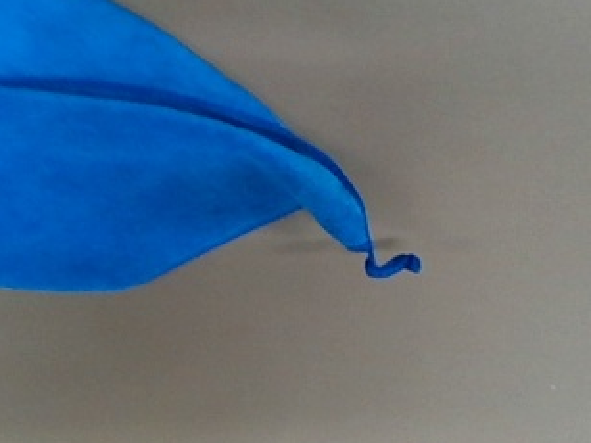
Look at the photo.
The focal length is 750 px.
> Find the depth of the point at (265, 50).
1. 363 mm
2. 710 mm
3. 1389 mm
1. 363 mm
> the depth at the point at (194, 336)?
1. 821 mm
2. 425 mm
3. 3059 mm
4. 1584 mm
2. 425 mm
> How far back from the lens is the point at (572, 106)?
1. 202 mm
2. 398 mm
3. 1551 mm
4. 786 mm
2. 398 mm
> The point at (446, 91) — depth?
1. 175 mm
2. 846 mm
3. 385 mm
3. 385 mm
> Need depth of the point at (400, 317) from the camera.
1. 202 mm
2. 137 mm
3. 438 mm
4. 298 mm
3. 438 mm
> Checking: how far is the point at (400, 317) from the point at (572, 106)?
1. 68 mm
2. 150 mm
2. 150 mm
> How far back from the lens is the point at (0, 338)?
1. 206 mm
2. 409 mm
2. 409 mm
